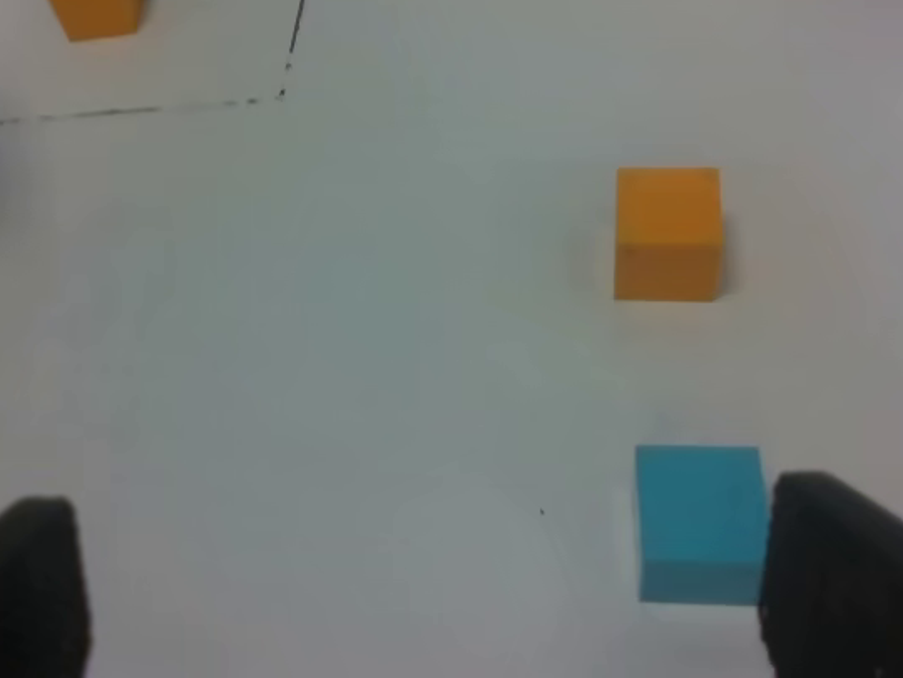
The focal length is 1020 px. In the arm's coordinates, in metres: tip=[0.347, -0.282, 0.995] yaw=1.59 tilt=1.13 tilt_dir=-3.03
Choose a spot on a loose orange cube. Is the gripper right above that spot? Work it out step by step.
Loose orange cube: pixel (669, 233)
Where the gripper would land: below the picture
Gap right in the picture ≈ 0.080 m
Gap up in the picture ≈ 0.203 m
Picture right, in the arm's axes = (cos(yaw), sin(yaw)) = (cos(1.59), sin(1.59)) = (-0.019, 1.000)
Picture up, in the arm's axes = (-sin(yaw), cos(yaw)) = (-1.000, -0.019)
Move = gap right · picture right + gap up · picture up = 0.080 · (-0.019, 1.000) + 0.203 · (-1.000, -0.019) = (-0.205, 0.076) m
New position = tip + move = (0.347, -0.282) + (-0.205, 0.076) = (0.142, -0.206) m
Distance to move = √((-0.205)² + 0.076²) = 0.219 m
Lined up (within 0.02 m)? 0.219 ≥ 0.02, so no
